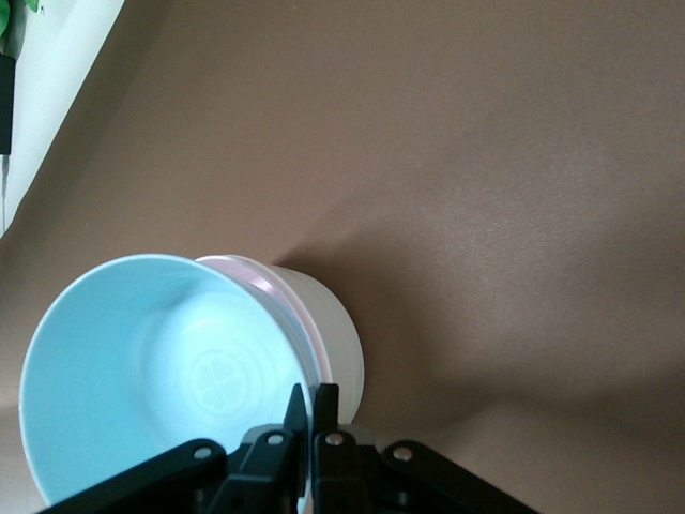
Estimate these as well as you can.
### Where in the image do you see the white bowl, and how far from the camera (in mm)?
x=334, y=335, 192 mm

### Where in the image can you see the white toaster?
I don't see a white toaster.

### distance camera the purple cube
There isn't a purple cube in this view.

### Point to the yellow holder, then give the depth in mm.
I can't spot any yellow holder.

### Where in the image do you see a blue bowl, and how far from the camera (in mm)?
x=151, y=365, 198 mm

